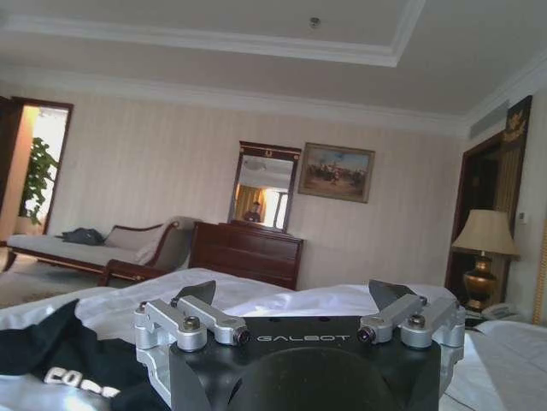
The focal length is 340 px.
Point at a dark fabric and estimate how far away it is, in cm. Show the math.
Position in the image: (82, 235)
Endpoints: (62, 234), (103, 238)
Span in pixels = sqrt((103 - 62)^2 + (238 - 234)^2) = 41 px
Physical span: about 44.3 cm
Distance from the camera = focal length * physical span / span in pixels = 340 * 44.3 / 41 = 367.4 cm
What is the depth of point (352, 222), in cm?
363.0
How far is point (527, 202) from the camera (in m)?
2.259
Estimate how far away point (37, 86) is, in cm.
421.2
